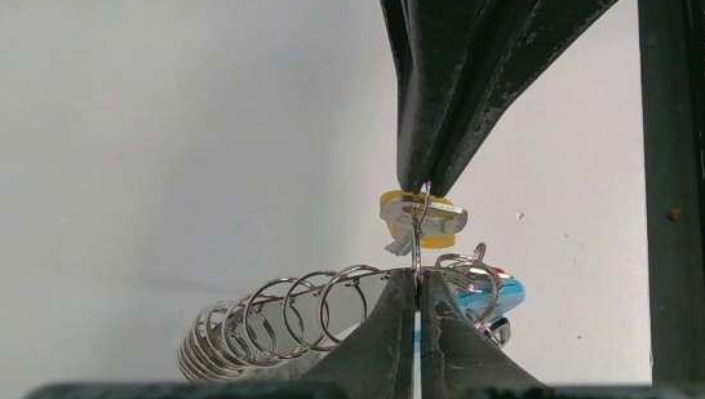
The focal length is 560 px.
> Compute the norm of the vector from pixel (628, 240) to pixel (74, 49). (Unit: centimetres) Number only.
40.9
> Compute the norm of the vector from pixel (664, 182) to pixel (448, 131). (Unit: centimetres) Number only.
24.3
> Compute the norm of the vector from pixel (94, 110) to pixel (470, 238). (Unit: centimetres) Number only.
27.8
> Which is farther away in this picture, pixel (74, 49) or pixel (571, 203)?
pixel (74, 49)
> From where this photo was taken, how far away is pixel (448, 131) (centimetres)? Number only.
12.4
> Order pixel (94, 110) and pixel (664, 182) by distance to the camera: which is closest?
pixel (664, 182)
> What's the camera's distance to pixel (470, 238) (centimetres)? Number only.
30.8
